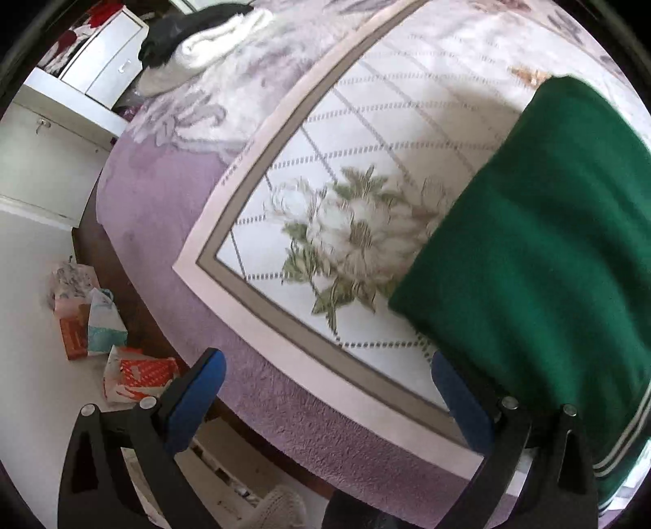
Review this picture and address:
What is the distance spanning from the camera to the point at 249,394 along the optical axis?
0.604 feet

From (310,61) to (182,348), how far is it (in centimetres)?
39.0

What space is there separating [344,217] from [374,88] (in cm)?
16.1

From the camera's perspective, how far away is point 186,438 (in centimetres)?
6.5

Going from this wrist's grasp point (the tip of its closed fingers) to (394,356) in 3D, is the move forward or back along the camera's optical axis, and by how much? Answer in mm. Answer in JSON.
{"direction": "forward", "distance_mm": 32}

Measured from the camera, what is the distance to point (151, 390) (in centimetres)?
60.4

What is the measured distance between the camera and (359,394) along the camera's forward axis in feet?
0.535

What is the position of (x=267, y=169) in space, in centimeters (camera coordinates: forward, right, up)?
(22.0, -6.0, 10.2)

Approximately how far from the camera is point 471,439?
0.214ft

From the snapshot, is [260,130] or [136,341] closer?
[260,130]

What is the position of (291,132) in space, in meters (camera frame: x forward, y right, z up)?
(0.221, -0.038, 0.145)

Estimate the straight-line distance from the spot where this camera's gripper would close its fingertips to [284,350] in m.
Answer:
0.067

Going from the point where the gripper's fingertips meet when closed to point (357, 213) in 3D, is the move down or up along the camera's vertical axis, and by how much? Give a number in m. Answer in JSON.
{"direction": "up", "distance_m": 0.082}

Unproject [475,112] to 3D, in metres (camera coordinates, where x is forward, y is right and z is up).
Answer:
(0.175, 0.144, 0.160)

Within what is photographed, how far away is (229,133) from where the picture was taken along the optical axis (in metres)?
0.251

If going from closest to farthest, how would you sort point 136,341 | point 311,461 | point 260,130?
point 311,461
point 260,130
point 136,341

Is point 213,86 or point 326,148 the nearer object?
point 326,148

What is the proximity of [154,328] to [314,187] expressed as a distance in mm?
968

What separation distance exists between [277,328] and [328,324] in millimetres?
41

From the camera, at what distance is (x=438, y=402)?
147 mm

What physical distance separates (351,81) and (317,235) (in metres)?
0.193

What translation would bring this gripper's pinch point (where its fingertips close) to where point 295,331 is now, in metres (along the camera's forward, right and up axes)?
(0.053, -0.026, -0.008)

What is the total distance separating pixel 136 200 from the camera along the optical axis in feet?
0.953

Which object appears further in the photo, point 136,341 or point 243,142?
point 136,341

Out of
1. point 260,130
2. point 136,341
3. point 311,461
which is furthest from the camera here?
point 136,341

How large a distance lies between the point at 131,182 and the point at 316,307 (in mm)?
406

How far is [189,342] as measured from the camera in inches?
8.44
